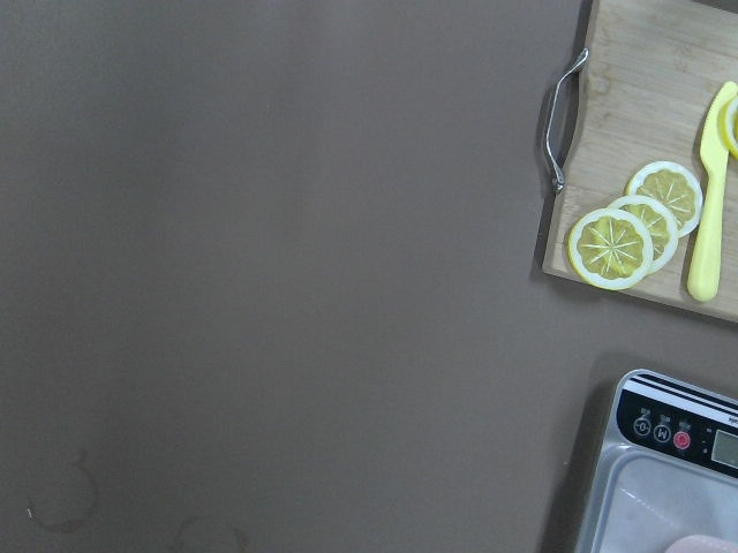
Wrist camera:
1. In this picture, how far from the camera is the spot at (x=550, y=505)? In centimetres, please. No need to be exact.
37
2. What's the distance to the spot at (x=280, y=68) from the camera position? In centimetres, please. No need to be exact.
40
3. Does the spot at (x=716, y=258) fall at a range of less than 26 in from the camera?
yes
